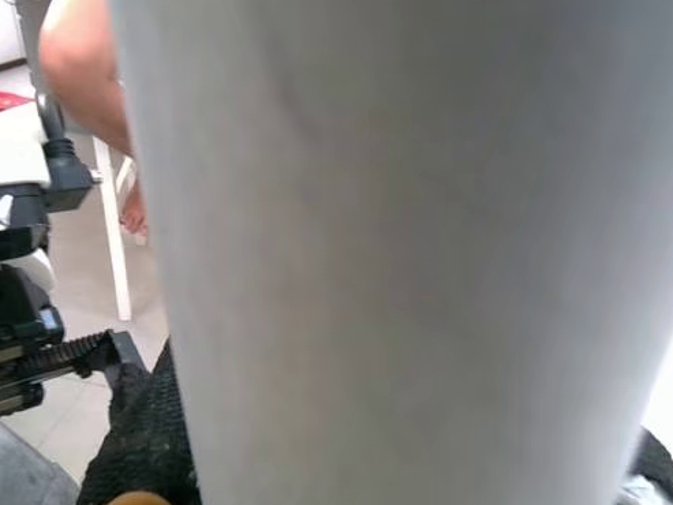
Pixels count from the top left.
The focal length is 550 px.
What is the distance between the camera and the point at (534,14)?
3.9cm.
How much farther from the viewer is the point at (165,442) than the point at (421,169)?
2.2cm.
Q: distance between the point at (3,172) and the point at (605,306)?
16.3cm.
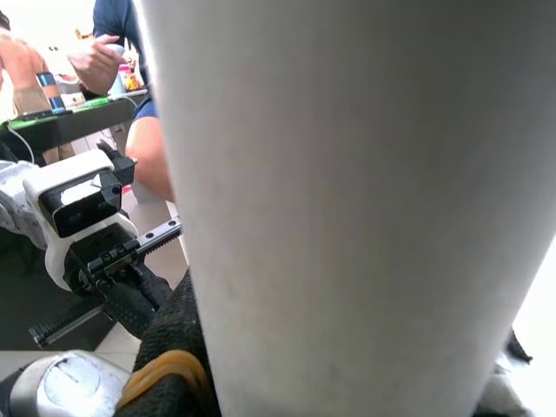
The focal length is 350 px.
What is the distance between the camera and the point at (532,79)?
4.1cm.
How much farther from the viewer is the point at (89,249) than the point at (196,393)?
15.7cm.
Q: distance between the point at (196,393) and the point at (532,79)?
7.1cm.
